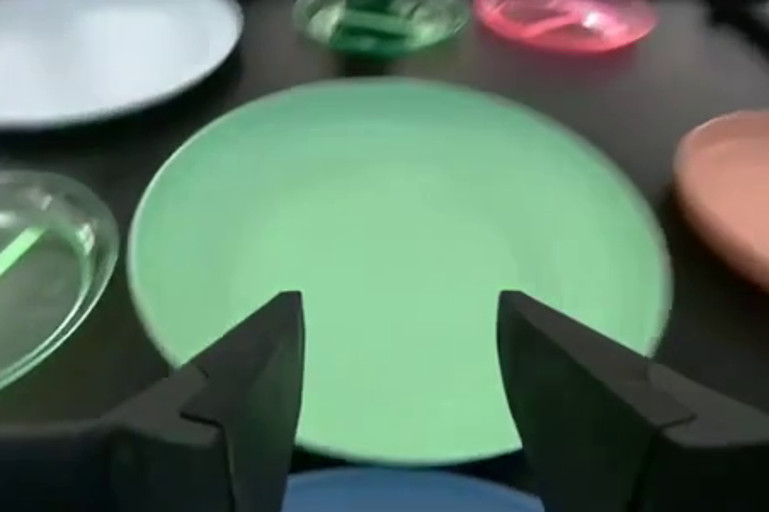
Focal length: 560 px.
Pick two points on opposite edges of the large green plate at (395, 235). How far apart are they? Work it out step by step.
Physical size ~ 24.4 cm
Edges: (128, 272), (671, 272)
Apparent size = 671 - 128 = 543 px
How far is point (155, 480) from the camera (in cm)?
4.3
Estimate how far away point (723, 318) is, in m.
0.278
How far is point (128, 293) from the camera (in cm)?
28.5
